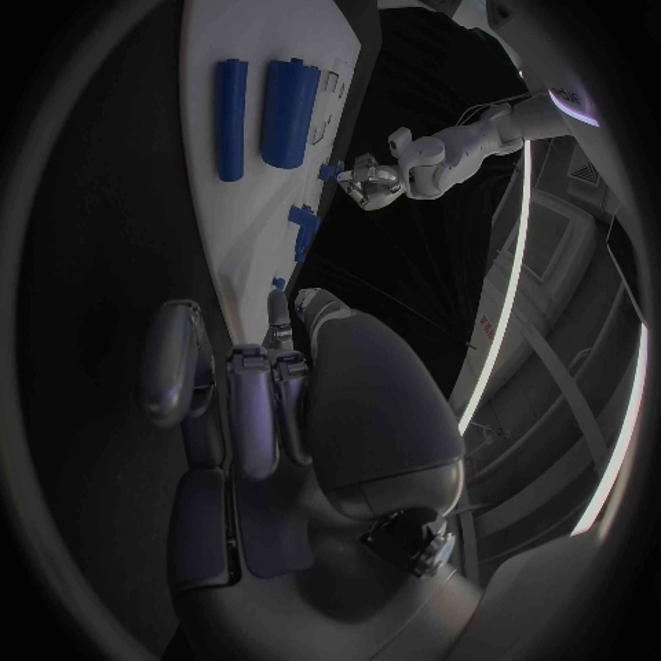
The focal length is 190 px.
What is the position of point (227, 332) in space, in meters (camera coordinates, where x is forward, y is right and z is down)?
(0.179, -0.101, 0.002)

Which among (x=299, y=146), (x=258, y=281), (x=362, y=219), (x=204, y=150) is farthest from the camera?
(x=362, y=219)

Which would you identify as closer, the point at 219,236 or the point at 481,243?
the point at 219,236

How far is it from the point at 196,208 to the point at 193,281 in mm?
40

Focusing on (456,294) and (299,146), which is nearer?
(299,146)

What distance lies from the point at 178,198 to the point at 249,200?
2.63 inches

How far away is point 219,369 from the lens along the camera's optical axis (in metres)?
0.180

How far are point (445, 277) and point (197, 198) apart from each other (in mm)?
1127

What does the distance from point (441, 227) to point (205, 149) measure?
1.088 metres

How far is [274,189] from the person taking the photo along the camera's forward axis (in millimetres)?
158

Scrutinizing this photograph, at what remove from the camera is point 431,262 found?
863mm

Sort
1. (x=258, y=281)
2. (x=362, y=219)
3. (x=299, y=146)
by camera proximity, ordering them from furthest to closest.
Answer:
(x=362, y=219) → (x=258, y=281) → (x=299, y=146)

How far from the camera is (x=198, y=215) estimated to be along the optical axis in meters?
0.084

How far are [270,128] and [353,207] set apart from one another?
2.454ft

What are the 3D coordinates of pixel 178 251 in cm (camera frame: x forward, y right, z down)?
(8.2, -8.2, -3.5)

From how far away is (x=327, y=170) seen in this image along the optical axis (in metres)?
0.267

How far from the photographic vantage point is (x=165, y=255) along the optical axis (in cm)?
7.3

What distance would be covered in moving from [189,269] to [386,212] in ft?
2.835

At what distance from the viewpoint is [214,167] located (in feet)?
0.251

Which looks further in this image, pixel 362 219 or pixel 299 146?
pixel 362 219

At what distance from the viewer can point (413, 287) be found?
87.7 cm

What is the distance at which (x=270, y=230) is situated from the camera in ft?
0.518

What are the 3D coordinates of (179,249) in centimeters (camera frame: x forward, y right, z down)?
(8.3, -8.2, -3.6)
